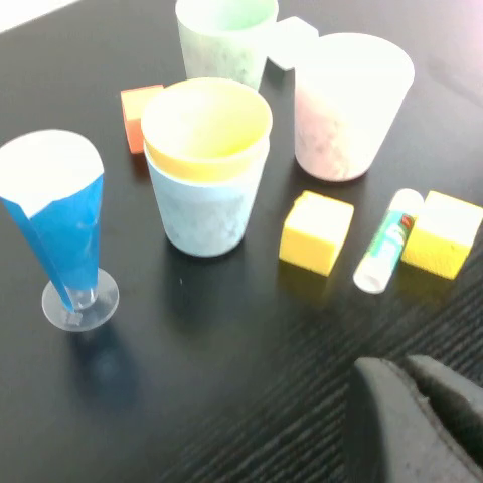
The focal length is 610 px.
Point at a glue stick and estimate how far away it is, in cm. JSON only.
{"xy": [374, 271], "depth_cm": 39.8}
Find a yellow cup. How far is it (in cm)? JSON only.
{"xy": [204, 126], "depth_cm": 40.4}
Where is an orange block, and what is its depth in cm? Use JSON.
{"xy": [135, 100], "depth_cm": 49.1}
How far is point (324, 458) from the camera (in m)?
0.337
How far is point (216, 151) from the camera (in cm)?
41.5
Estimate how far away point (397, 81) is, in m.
0.415
